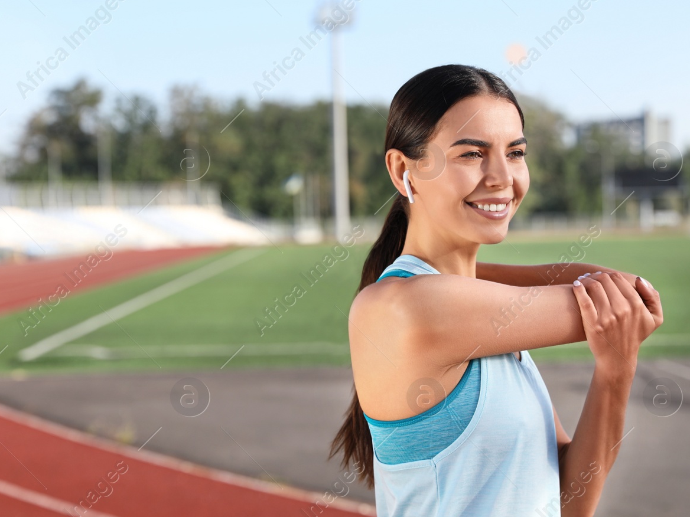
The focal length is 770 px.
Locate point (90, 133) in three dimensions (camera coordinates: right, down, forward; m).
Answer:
(-21.93, -10.83, 66.17)

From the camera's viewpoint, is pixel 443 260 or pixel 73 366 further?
pixel 73 366

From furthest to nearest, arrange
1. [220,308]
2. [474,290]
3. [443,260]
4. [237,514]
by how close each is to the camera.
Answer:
[220,308]
[237,514]
[443,260]
[474,290]

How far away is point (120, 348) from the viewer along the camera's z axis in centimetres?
1262

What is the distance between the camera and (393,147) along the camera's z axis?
137cm

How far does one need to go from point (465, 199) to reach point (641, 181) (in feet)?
251

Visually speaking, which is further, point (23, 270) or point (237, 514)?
point (23, 270)

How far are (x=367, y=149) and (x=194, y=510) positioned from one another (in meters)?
35.0

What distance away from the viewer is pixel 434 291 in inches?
44.8

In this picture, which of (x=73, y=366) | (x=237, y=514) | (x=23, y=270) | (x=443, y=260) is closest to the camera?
(x=443, y=260)

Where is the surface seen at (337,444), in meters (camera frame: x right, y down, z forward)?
(-0.02, 0.42, 1.72)

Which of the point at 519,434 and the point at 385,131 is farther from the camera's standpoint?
the point at 385,131

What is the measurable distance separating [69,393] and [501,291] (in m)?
9.09

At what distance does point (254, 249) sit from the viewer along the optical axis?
4791cm

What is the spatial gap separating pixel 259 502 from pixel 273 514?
28 centimetres

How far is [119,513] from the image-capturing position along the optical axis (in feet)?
18.0

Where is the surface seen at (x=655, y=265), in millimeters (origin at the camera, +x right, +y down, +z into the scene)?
(10565, 240, 26941)

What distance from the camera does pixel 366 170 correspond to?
157 ft

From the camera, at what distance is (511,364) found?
4.13ft

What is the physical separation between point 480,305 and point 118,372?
1013 centimetres

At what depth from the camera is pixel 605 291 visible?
115 centimetres

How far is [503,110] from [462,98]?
71mm

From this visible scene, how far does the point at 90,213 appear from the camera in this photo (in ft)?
164
